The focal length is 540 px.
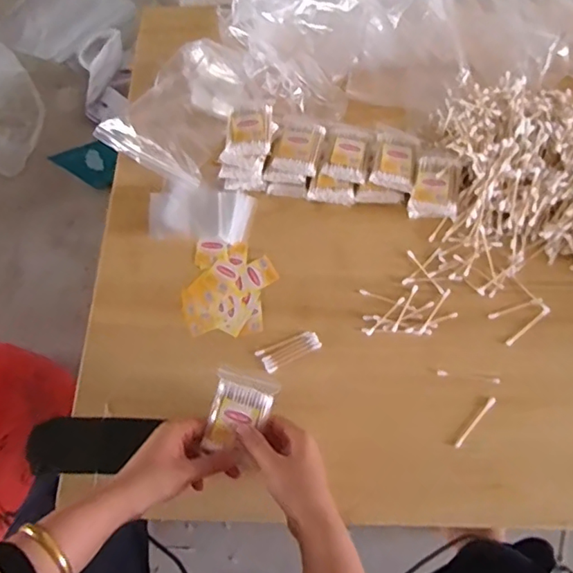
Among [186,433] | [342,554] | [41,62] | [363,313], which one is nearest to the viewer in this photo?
[342,554]

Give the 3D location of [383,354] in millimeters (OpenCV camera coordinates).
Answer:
(116, 81, 641)

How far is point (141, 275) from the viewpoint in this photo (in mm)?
697

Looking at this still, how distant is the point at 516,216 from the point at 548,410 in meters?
0.24

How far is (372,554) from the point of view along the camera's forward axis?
2.335ft

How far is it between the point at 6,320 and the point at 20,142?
1.801ft

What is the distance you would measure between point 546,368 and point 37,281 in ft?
3.71

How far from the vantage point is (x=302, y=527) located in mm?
471

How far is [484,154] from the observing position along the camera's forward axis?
660mm

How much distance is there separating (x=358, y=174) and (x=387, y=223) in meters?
0.08

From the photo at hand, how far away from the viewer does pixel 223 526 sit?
106.5 cm

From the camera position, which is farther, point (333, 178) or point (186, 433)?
point (333, 178)

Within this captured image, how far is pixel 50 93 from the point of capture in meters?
1.62

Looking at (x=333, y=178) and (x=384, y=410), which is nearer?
(x=384, y=410)

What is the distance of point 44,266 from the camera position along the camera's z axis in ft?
4.31

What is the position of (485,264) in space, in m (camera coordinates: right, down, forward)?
(0.252, -0.028, 0.683)

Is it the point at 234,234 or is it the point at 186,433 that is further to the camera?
the point at 234,234

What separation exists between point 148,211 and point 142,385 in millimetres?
234

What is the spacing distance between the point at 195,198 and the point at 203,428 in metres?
0.32

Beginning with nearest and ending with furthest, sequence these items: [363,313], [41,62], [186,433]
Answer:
[186,433], [363,313], [41,62]

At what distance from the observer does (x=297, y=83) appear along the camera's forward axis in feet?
2.41

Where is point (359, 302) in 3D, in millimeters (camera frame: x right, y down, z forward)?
(92, 20, 677)

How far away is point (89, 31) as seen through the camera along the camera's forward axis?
164.3 centimetres
